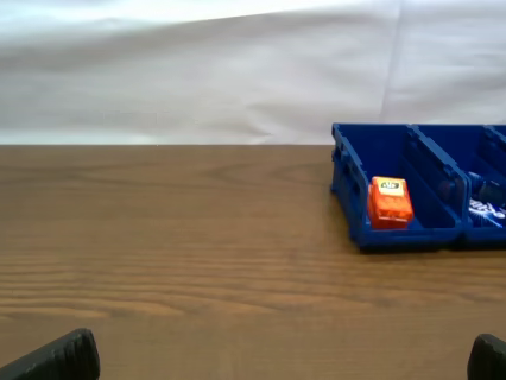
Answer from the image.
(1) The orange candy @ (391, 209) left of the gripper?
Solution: Nope
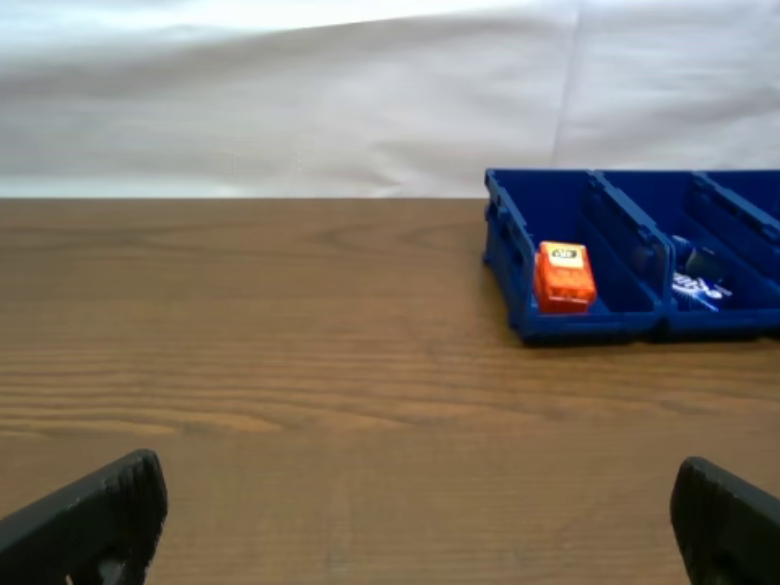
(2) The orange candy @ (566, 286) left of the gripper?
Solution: Nope
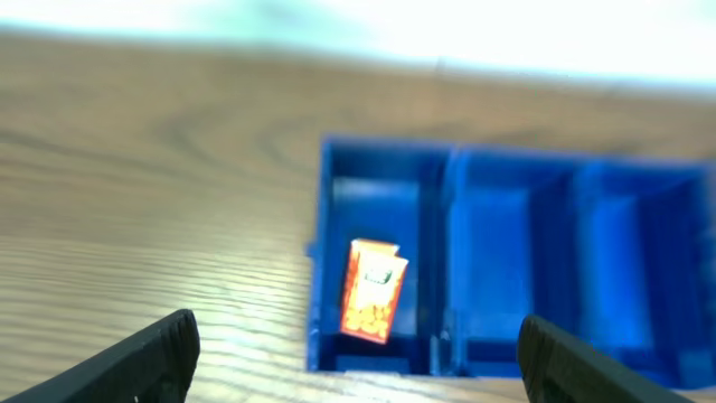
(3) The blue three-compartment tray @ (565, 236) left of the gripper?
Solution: Nope
